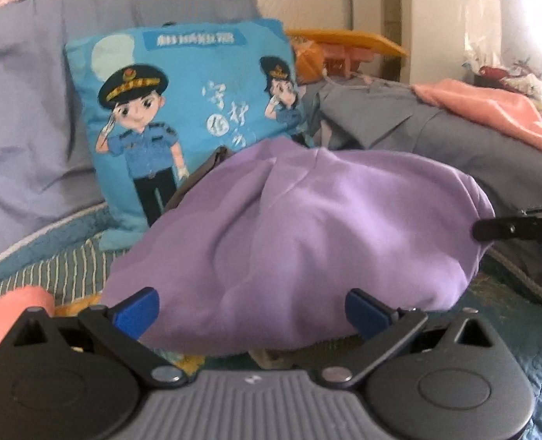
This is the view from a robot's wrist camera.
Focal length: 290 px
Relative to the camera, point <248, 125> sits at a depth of 41.9 centimetres.
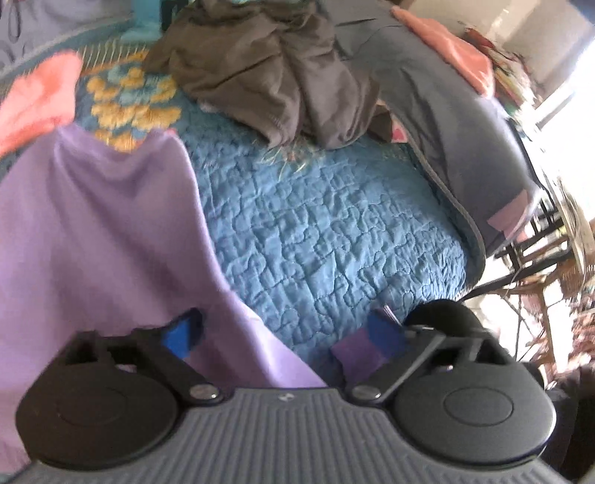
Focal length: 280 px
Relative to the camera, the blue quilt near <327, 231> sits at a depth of 30.9 centimetres.
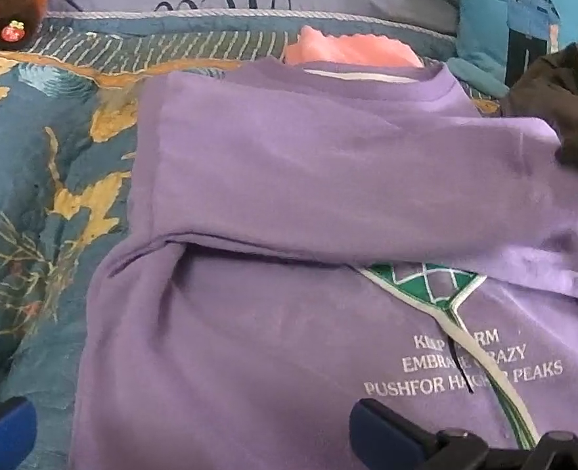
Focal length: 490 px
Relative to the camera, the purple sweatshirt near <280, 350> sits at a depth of 23.7 centimetres.
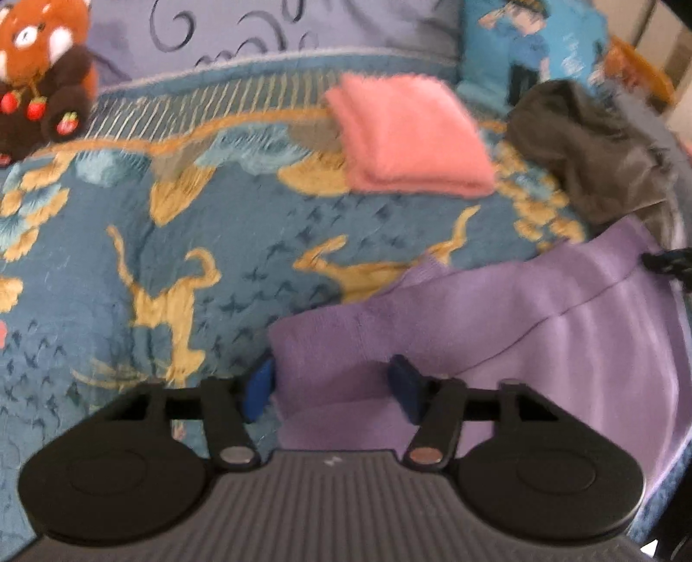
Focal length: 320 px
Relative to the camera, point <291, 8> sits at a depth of 34.1 centimetres.
